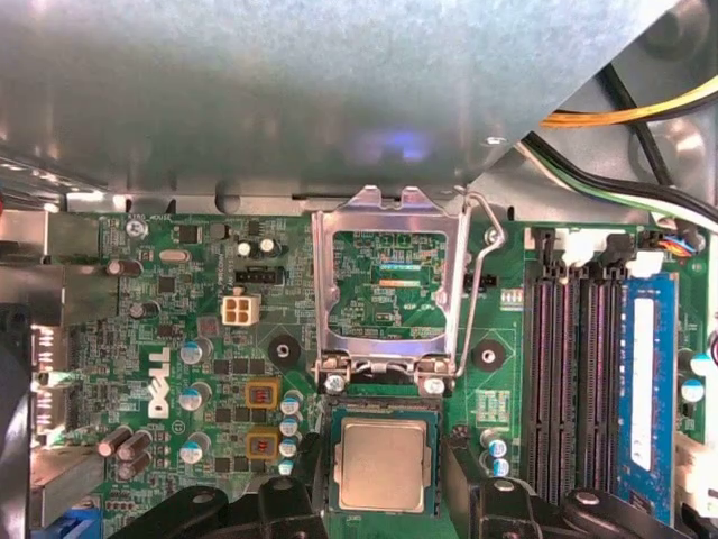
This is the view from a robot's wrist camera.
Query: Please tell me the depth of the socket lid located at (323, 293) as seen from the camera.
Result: 0.149 metres.
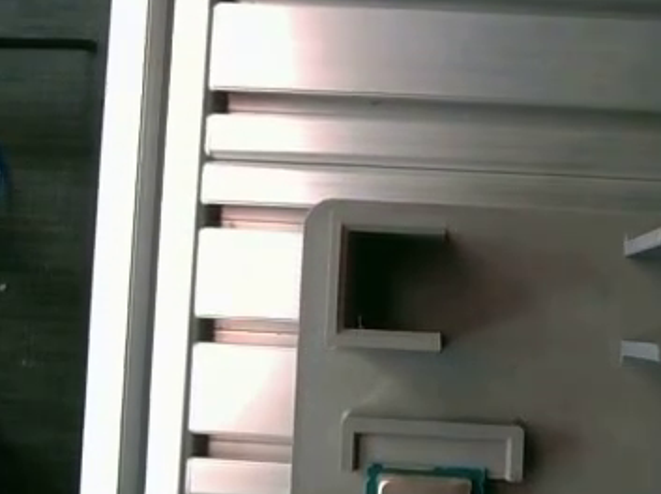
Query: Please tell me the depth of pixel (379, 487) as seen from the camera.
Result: 0.229 metres.
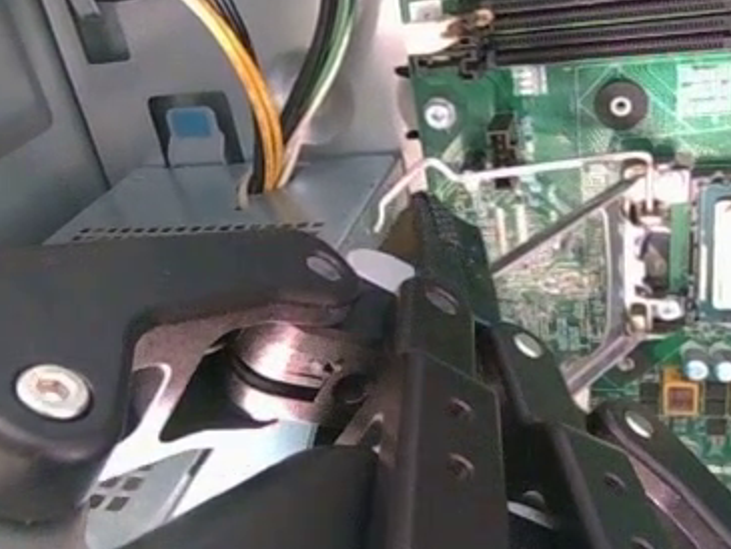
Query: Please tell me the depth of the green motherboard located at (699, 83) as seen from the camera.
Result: 0.178 metres.
